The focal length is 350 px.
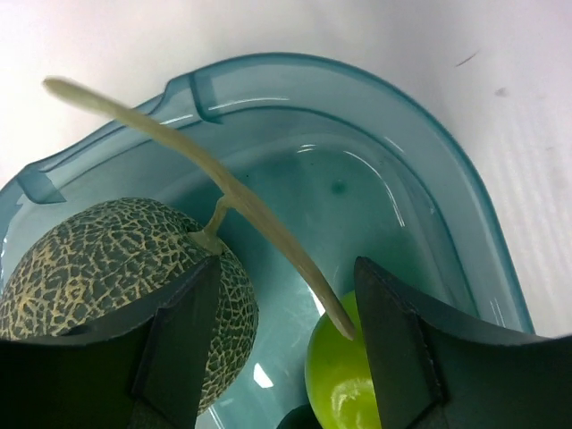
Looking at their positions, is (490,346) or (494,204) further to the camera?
(494,204)

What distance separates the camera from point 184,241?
155 millimetres

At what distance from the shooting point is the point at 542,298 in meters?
0.176

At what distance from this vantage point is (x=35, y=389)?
0.151ft

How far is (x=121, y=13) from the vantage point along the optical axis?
0.679ft

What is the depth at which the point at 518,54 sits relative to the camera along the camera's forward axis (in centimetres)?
15.2

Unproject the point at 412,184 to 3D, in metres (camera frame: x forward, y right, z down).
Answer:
(0.181, 0.064, -0.018)

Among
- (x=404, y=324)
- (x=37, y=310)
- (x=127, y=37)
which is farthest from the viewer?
(x=127, y=37)

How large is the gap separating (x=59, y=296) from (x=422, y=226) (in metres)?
0.168

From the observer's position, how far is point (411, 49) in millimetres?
165

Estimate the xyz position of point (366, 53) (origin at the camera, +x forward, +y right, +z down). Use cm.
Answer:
(17.1, 3.8, -8.1)

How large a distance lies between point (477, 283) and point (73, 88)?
27.0 centimetres

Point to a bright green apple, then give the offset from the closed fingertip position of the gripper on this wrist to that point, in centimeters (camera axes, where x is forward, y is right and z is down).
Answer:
[344,375], offset (0.5, 2.6, 5.0)

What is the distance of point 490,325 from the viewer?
0.256ft

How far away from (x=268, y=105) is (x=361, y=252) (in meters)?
0.095

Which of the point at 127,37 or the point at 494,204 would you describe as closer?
the point at 494,204

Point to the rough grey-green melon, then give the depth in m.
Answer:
(116, 268), 0.136 m

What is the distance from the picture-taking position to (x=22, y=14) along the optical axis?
0.230 meters

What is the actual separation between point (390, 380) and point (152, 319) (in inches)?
2.57
